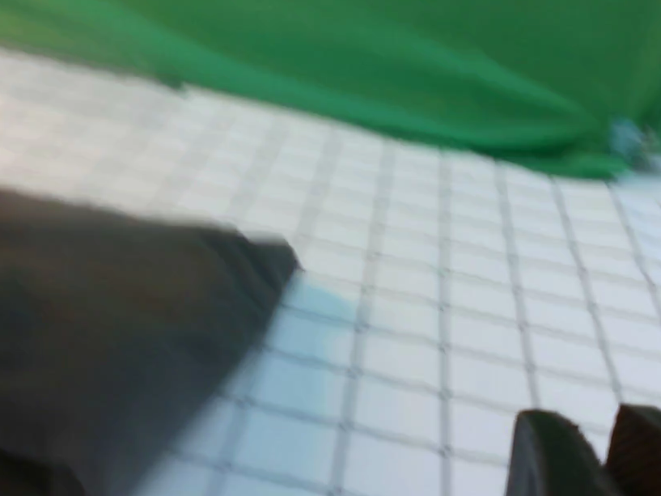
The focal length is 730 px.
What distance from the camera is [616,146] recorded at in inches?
26.60

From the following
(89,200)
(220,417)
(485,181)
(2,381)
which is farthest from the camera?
(485,181)

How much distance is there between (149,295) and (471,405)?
17.4cm

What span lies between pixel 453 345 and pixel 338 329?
2.64 inches

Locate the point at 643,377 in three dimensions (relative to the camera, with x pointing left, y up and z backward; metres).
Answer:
(-0.183, -0.076, -0.430)

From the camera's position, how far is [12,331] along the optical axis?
267 mm

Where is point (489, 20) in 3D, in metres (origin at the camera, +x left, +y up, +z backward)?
(-0.136, 0.194, -0.638)

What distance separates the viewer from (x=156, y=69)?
695 millimetres

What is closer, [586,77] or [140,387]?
[140,387]

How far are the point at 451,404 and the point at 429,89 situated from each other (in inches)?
14.83

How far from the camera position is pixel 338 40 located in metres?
0.66

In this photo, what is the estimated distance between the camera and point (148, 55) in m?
0.69

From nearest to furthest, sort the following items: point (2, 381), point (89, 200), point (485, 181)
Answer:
point (2, 381), point (89, 200), point (485, 181)

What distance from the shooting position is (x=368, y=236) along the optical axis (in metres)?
0.52

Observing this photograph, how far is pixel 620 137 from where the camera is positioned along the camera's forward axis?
66.9 centimetres

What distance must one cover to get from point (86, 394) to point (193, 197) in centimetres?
27.7

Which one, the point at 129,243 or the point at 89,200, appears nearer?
the point at 129,243

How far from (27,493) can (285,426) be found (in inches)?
4.82

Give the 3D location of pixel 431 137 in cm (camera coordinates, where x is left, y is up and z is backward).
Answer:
(-9.5, 10.3, -69.2)

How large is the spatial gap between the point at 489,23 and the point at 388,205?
0.653ft

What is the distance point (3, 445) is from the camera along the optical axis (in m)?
0.24

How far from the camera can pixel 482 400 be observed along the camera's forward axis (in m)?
0.38

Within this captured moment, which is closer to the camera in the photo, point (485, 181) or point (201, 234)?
point (201, 234)
